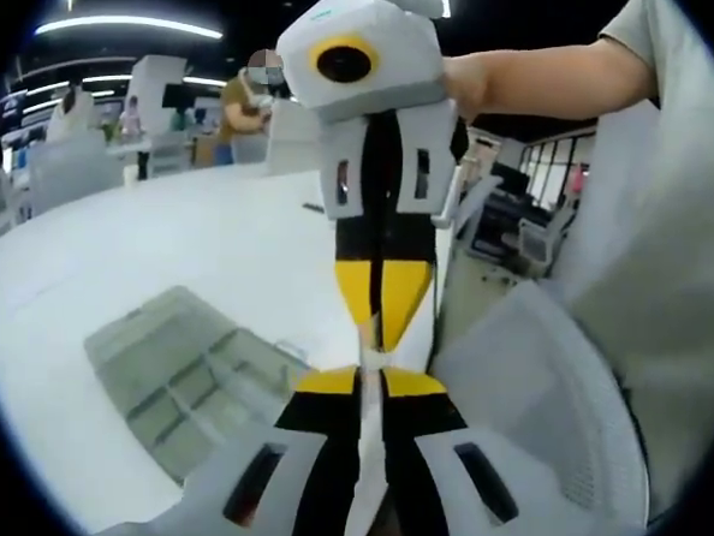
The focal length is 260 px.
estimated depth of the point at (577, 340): 14.6 centimetres.
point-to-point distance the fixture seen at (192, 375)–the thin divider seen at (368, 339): 18.2 centimetres.
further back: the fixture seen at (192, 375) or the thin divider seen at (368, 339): The fixture.
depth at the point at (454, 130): 10.7 centimetres.
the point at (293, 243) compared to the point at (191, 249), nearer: The point at (191, 249).
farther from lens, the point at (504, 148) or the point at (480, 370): The point at (504, 148).
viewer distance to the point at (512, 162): 476.4 centimetres.
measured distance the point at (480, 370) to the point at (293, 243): 42.9 centimetres.
